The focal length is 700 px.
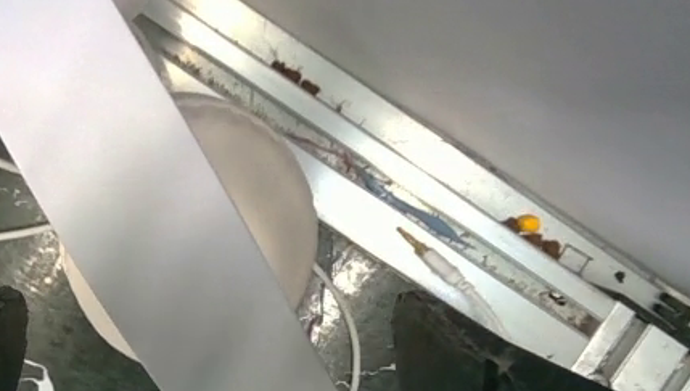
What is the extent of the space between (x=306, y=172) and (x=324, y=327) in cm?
6.0

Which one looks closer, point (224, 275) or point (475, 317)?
point (224, 275)

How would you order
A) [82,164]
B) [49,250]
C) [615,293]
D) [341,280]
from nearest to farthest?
[82,164], [49,250], [341,280], [615,293]

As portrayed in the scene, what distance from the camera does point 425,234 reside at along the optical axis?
10.99 inches

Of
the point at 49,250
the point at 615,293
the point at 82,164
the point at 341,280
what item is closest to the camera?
the point at 82,164

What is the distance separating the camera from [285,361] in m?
0.14

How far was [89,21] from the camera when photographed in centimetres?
12.4

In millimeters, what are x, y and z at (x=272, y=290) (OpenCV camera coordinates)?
(-14, 18, 133)

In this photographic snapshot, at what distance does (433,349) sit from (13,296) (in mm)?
82

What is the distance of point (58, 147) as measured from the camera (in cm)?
12.1

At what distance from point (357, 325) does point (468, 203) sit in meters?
0.07

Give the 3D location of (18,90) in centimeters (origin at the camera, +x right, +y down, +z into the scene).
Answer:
(-5.9, -1.9, 12.0)

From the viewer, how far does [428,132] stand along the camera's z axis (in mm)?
278

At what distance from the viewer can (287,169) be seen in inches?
10.08

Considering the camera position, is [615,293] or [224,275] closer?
[224,275]

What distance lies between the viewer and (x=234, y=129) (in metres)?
0.25

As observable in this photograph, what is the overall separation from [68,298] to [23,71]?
0.484ft

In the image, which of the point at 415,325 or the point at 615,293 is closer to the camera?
the point at 415,325

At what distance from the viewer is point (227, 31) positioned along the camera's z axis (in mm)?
259

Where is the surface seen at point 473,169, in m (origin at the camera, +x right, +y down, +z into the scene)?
(0.049, -0.010, 0.283)

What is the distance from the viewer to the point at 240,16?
0.26 m

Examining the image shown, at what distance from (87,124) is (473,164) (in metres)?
0.19
